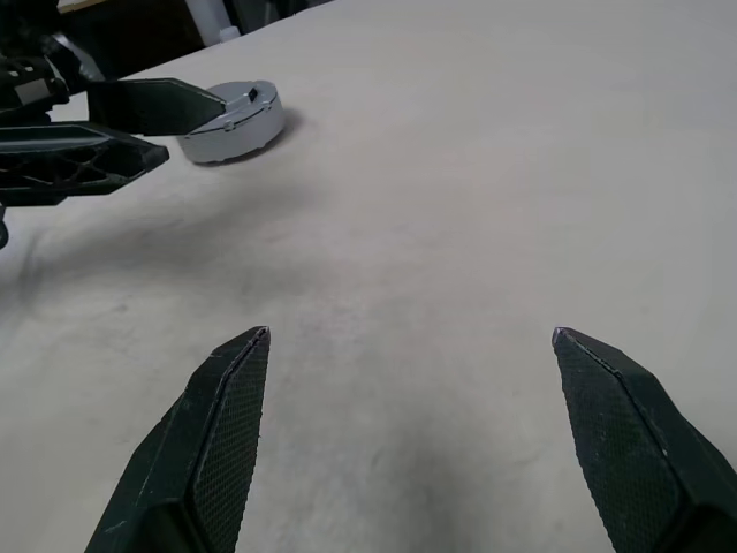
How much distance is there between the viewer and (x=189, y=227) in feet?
1.010

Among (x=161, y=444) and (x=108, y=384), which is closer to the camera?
(x=161, y=444)

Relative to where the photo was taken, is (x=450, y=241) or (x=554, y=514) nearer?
(x=554, y=514)

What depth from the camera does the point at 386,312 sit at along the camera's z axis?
0.695 feet

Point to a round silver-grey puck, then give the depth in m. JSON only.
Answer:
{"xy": [234, 122], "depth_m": 0.332}

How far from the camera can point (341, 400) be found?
181 millimetres

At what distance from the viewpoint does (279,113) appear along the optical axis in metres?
0.361

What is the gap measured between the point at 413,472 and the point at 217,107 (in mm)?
190

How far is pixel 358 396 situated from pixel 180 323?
0.114 metres

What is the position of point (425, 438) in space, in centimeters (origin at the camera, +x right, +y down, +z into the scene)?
(2.1, 5.8, 16.2)

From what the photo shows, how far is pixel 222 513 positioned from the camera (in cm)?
7.1

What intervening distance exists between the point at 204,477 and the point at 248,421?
2.1cm

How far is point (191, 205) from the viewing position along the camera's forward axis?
13.00 inches

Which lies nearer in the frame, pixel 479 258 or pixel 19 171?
pixel 19 171

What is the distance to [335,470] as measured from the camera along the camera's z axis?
161 millimetres

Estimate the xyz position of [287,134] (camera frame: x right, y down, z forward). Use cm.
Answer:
(-6.8, -12.0, 38.9)

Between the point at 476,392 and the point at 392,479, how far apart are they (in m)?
0.044

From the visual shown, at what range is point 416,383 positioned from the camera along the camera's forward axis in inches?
7.05
